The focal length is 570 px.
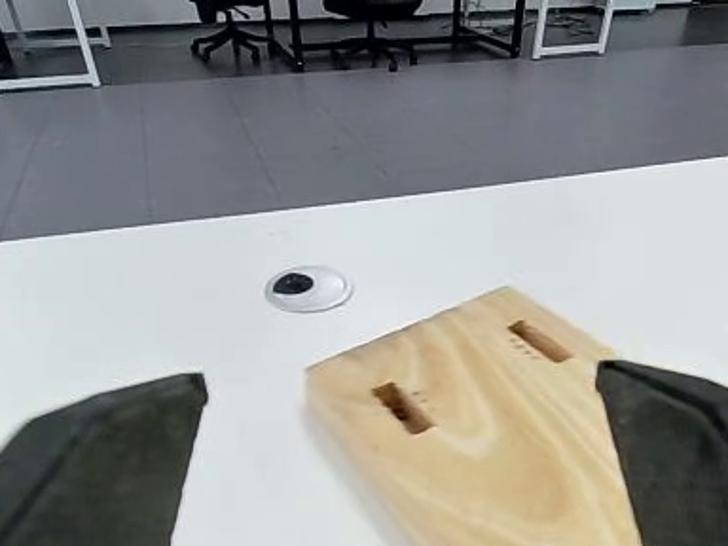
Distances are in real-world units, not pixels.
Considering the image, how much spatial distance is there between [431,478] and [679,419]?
177mm

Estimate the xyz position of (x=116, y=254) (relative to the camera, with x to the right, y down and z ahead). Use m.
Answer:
(-0.195, -0.013, 0.460)

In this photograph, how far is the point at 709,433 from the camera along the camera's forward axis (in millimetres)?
66

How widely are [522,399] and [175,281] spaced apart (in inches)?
10.82

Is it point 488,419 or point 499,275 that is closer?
point 488,419

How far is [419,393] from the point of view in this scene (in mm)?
279

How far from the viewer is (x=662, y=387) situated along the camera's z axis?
7.7cm

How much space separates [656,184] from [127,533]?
2.022ft

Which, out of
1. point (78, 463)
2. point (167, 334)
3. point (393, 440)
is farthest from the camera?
point (167, 334)

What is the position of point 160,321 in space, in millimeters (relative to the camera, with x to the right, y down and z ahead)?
(-140, 34, 392)

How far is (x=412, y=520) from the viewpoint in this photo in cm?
22.0

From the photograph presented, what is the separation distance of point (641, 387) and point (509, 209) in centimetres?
47.7

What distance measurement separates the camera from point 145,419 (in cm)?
7.8

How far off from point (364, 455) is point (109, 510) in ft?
0.631

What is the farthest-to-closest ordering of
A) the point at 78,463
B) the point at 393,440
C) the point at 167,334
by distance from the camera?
the point at 167,334 → the point at 393,440 → the point at 78,463

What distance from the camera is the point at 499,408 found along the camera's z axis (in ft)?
0.882

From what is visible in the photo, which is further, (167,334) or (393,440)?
(167,334)

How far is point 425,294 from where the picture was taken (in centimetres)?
42.5

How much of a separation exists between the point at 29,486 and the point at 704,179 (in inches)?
26.03

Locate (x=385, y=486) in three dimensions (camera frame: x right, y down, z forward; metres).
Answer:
(0.010, 0.091, 0.235)

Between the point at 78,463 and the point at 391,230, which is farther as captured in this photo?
the point at 391,230

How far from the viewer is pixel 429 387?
0.283m

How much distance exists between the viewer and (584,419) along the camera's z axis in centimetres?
26.0
